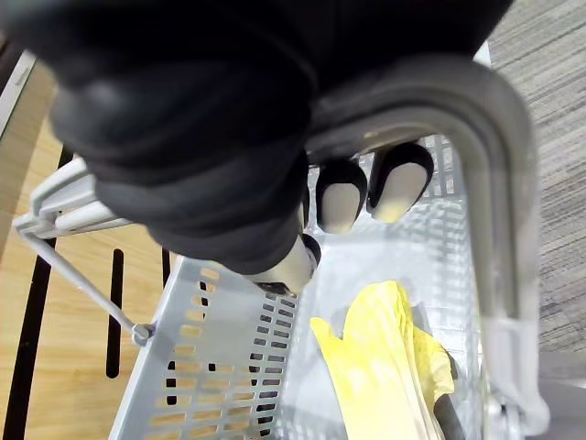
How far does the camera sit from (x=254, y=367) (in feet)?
1.07

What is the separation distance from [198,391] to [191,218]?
27.5 centimetres

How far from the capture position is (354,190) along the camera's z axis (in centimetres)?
9.1

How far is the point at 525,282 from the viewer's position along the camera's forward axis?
6.4cm

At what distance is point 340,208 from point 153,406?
251mm

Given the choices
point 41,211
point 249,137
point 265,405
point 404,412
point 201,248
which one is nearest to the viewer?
point 249,137

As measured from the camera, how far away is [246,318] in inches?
12.80

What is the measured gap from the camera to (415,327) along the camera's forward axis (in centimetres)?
28.3

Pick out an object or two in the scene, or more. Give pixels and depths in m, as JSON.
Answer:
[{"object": "pale grey perforated basket", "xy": [210, 384], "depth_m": 0.281}]

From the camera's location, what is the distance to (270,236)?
72 mm

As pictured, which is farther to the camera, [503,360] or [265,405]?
[265,405]

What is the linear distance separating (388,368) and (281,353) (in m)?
0.15

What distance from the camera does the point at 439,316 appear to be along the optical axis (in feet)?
0.96

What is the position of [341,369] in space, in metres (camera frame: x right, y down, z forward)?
(0.057, 0.142, 0.282)

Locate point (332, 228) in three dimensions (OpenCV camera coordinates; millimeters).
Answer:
(18, -1, 108)

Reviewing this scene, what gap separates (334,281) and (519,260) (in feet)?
1.03

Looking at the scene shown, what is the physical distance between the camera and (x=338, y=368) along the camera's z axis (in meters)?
0.28

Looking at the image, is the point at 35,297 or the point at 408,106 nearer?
the point at 408,106
